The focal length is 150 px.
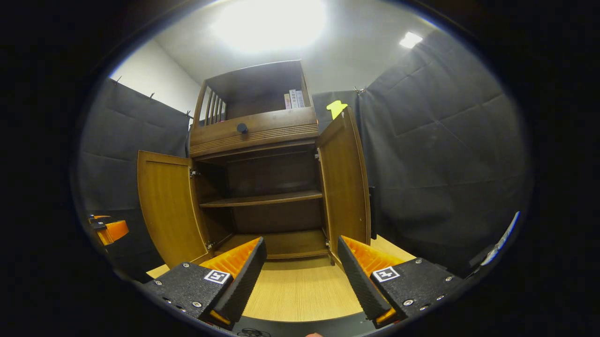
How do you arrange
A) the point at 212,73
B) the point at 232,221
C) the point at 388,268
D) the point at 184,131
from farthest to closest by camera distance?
the point at 212,73
the point at 184,131
the point at 232,221
the point at 388,268

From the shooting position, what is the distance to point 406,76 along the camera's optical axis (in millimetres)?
578

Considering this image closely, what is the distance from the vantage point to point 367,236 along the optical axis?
257 mm

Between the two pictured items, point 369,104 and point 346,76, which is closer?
point 369,104

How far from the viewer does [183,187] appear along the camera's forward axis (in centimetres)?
50.0

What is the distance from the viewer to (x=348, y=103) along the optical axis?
1.226m

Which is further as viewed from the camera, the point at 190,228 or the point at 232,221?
the point at 232,221

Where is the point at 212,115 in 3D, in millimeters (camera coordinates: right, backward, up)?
(-549, -758, 397)

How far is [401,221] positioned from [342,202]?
68.6cm

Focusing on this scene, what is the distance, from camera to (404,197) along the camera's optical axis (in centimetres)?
75.5

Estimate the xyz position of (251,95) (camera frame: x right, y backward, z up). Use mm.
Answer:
(-350, -905, 619)

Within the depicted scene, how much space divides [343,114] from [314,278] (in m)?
0.653

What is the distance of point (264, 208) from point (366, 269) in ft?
3.212

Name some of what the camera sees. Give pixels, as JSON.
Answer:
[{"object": "bare shelf", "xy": [262, 199]}, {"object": "light wooden floor", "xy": [300, 289]}]

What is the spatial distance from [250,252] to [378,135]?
113.2 centimetres

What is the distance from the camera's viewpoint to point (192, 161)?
0.577 meters

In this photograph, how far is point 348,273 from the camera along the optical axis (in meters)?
0.094

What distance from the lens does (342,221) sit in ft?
1.334
